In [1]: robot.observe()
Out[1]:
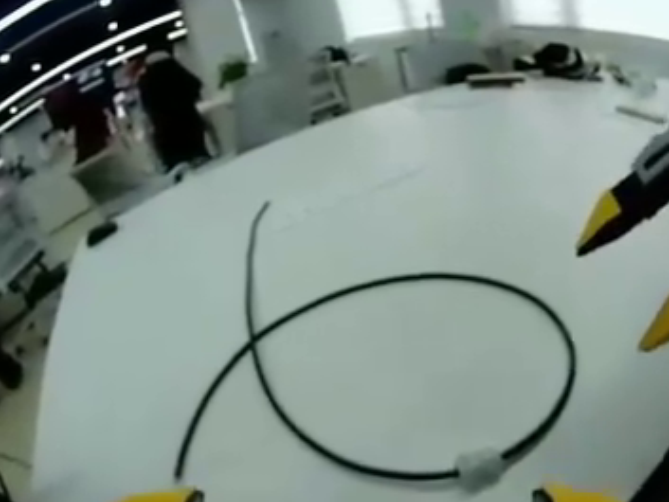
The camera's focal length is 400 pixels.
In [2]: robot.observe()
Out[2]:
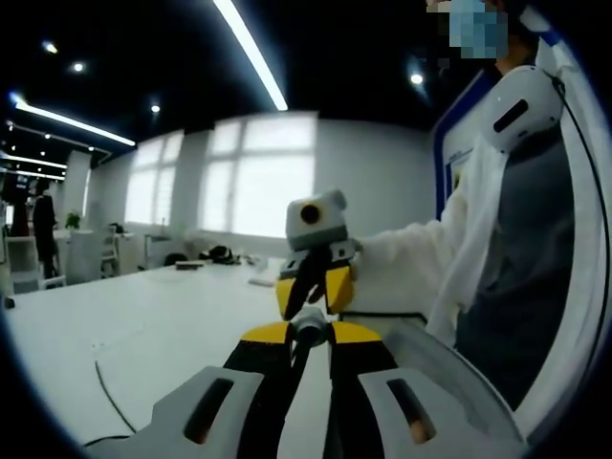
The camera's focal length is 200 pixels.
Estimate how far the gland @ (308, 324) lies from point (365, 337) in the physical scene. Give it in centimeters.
Approximately 3.5 cm.
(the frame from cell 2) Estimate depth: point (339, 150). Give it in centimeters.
Approximately 241.5 cm.
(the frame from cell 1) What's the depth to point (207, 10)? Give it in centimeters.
Approximately 452.4 cm.
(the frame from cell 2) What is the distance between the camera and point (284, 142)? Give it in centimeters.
Approximately 249.5 cm.
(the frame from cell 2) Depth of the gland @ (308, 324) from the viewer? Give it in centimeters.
Approximately 10.6 cm.
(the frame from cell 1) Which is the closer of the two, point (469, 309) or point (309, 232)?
Point (469, 309).
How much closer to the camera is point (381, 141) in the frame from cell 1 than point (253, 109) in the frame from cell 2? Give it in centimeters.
160.5 cm.
